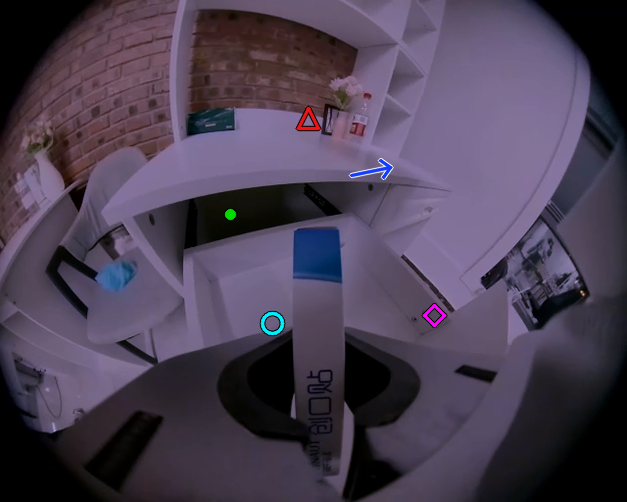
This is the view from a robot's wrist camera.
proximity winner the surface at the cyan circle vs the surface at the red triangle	the surface at the cyan circle
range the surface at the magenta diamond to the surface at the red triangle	85.9 centimeters
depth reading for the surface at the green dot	66.4 centimeters
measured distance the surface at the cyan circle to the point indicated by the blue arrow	39.0 centimeters
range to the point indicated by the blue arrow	28.2 centimeters
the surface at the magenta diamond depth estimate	20.6 centimeters
